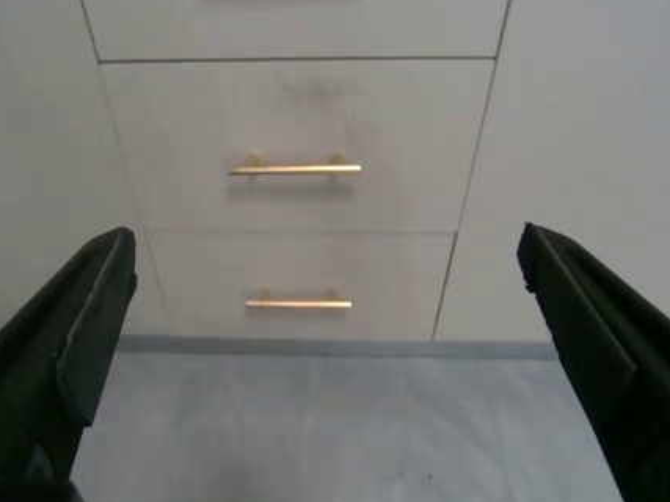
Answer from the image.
depth reading for the surface at (291, 179) (inches)	23.7
greater camera distance (the surface at (644, 115), the surface at (265, 429))	surface at (265, 429)
relative depth the surface at (666, 189) wrt the surface at (47, 118) (inches)	3.2
depth margin the surface at (499, 110) over the surface at (115, 2) (inches)	3.4
est. distance the surface at (644, 115) to the surface at (115, 2) (inches)	21.4
